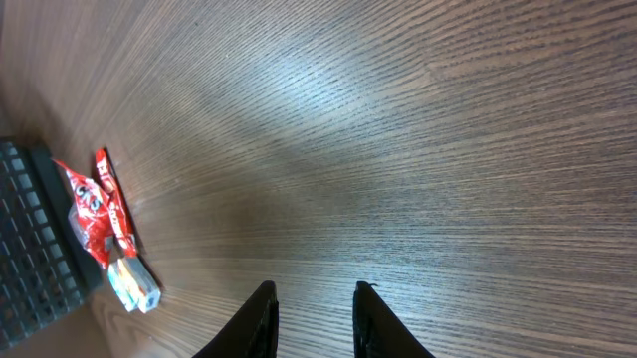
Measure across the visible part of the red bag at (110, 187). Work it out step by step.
Actual size: about 15.1 cm
Endpoints: (99, 149), (130, 255)
Size in the image = sqrt((130 - 99)^2 + (255 - 149)^2) = 110 px
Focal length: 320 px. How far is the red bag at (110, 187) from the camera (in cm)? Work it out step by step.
Distance from the camera = focal length * actual size / size in the image = 320 * 15.1 / 110 = 43.9 cm
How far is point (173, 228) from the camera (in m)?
0.37
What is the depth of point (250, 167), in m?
0.24
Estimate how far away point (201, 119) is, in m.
0.27
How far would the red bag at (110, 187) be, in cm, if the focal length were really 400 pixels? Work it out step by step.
Distance from the camera = focal length * actual size / size in the image = 400 * 15.1 / 110 = 54.9 cm
